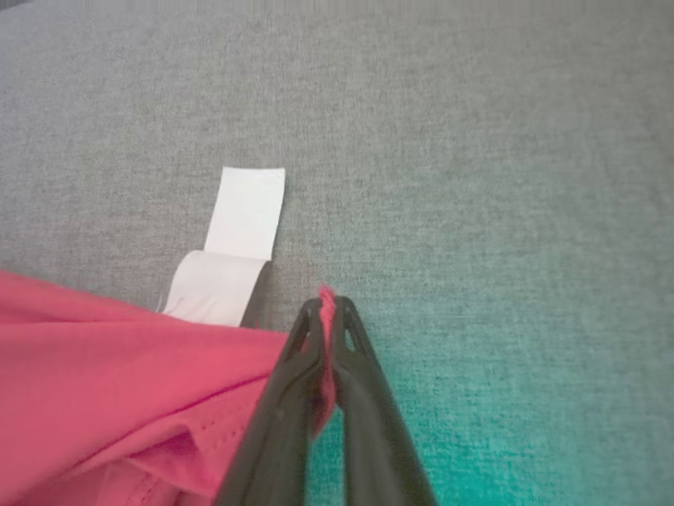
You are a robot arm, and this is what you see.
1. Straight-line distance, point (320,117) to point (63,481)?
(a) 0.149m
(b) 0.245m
(a)
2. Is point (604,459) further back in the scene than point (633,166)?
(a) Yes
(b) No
(b)
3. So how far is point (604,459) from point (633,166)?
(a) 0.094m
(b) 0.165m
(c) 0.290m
(a)
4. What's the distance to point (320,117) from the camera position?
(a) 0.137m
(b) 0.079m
(a)
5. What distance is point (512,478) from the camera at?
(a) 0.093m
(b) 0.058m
(a)
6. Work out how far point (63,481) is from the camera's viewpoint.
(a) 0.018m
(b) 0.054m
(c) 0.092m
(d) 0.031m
(c)
